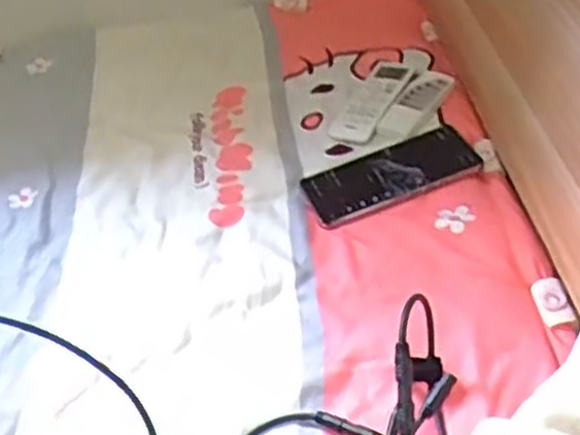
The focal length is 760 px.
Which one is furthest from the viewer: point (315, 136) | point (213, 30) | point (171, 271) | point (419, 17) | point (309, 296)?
point (213, 30)

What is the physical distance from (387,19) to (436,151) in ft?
1.028

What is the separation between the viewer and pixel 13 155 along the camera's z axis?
88.8cm

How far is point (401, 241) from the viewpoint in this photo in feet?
2.227

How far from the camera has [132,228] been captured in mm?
773

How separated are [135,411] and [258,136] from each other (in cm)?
37.6

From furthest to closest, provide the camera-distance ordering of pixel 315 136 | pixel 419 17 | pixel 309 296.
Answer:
pixel 419 17 > pixel 315 136 > pixel 309 296

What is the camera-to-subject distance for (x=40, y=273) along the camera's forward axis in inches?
28.58

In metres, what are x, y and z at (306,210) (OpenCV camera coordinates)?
(0.016, -0.006, 0.741)

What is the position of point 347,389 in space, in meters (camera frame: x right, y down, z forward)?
(0.043, 0.128, 0.573)

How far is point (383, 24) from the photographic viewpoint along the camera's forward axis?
3.317ft

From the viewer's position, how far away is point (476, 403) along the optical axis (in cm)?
53.8

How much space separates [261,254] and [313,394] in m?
0.168

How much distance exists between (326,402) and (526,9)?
388 mm

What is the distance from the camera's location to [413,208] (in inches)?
27.95

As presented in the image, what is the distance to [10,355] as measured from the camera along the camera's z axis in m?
0.641

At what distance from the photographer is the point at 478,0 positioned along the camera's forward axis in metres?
0.805

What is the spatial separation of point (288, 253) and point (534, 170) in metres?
0.226

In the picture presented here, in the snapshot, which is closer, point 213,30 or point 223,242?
point 223,242

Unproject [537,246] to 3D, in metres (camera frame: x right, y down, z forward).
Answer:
(0.204, 0.024, 0.639)

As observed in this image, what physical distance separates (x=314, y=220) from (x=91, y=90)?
1.333 ft

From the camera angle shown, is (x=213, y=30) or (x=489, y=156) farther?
(x=213, y=30)
